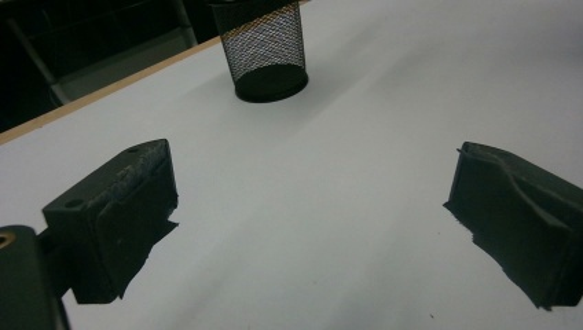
camera to the cup located at (266,47) distance pls
Measure in cm. Digits only. 28.4
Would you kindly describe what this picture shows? A robot gripper's two dark, worn fingers are open over a white tabletop, with a black mesh container standing near the table's wooden edge.
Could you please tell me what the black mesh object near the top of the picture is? It appears to be a black mesh holder, like a pen cup, with a solid round base.
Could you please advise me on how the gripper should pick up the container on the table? Please grip it gently by opposite sides and keep it upright, so that its mesh wall isn't bent and it doesn't tip off the nearby edge.
